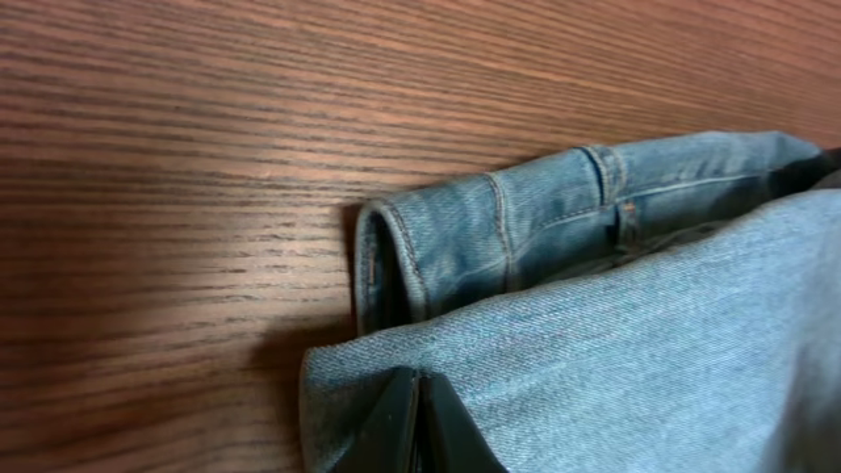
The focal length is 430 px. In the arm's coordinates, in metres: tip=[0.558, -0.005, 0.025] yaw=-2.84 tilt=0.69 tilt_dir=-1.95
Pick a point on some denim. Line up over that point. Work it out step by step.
Denim: at (606, 280)
Spot straight below the gripper: (364, 357)
Gap right in the image ≈ 0.066 m
Gap up in the image ≈ 0.023 m
Image right, in the arm's axes = (cos(yaw), sin(yaw)) = (cos(-2.84), sin(-2.84)) = (-0.955, -0.297)
Image up, in the arm's axes = (-sin(yaw), cos(yaw)) = (0.297, -0.955)
Move = gap right × image right + gap up × image up = 0.066 × (-0.955, -0.297) + 0.023 × (0.297, -0.955) = (-0.056, -0.042) m
New position = tip + move = (0.558, -0.005) + (-0.056, -0.042) = (0.502, -0.047) m
Distance to move = √((-0.056)² + (-0.042)²) = 0.070 m
Lined up to begin with (within 0.02 m)? 0.070 ≥ 0.02, so no
